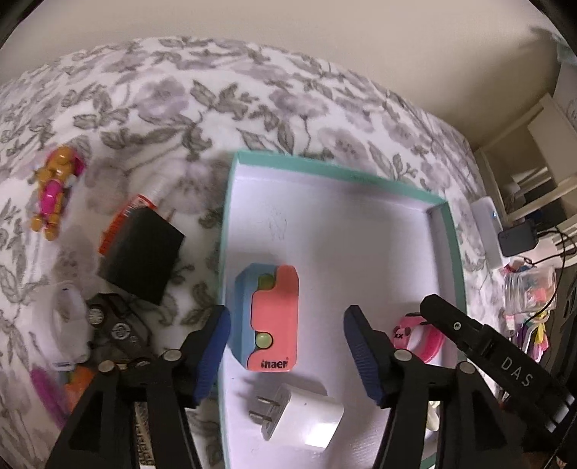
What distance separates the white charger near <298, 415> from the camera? approx. 11.2 centimeters
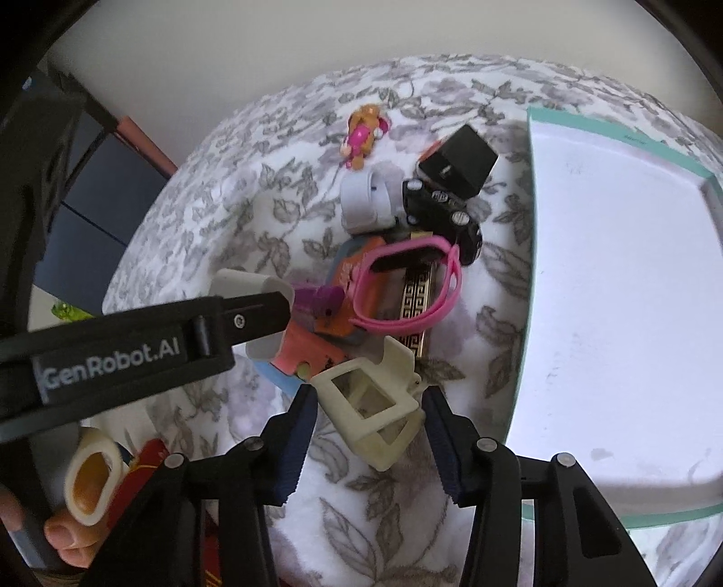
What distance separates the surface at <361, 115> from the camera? approx. 22.3 centimeters
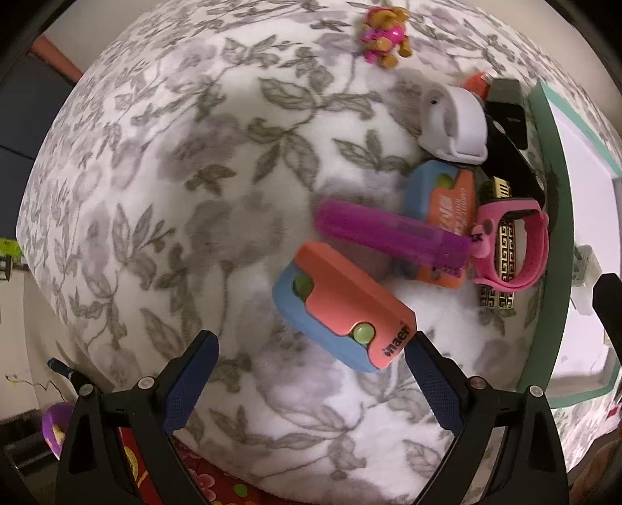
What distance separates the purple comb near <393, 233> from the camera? approx. 9.3 centimeters
